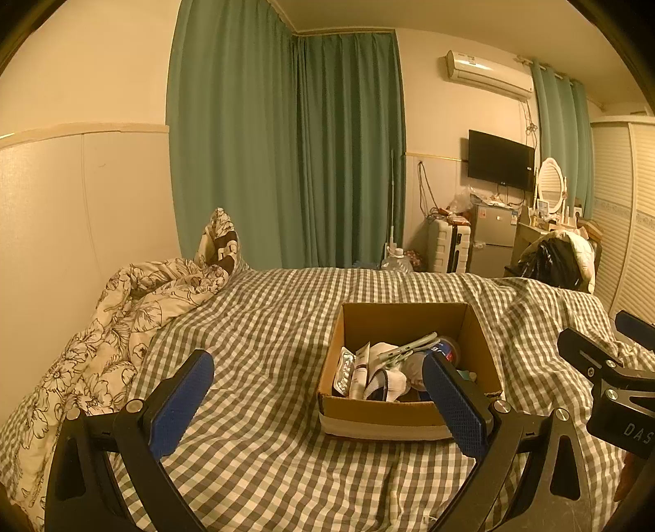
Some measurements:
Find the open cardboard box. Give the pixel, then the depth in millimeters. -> 381,412, 238 mm
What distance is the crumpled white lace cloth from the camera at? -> not found
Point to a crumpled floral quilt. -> 121,328
